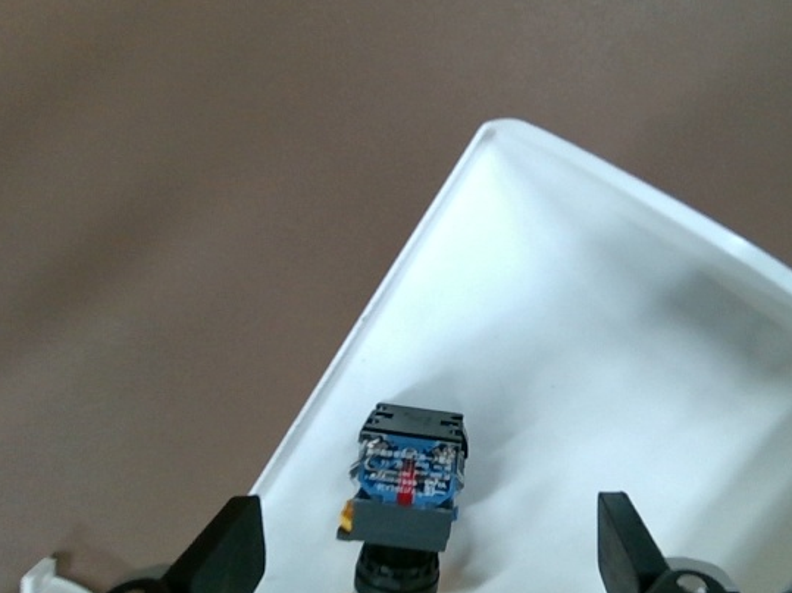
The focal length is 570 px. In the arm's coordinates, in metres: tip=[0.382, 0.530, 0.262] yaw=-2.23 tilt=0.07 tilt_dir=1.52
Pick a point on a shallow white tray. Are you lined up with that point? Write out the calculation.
Shallow white tray: pixel (616, 345)
Going straight down, the gripper lands at: (437, 470)
Gap right in the image: about 0.063 m
Gap up in the image: about 0.034 m
Image right, in the arm's axes = (cos(yaw), sin(yaw)) = (cos(-2.23), sin(-2.23)) = (-0.612, -0.790)
Image up, in the arm's axes = (-sin(yaw), cos(yaw)) = (0.790, -0.612)
Move = gap right * image right + gap up * image up = 0.063 * (-0.612, -0.790) + 0.034 * (0.790, -0.612) = (-0.012, -0.071) m
New position = tip + move = (0.382, 0.530) + (-0.012, -0.071) = (0.370, 0.459) m
Length of the move = sqrt((-0.012)^2 + (-0.071)^2) = 0.072 m
Lined up (within 0.02 m)? 0.072 >= 0.02, so no
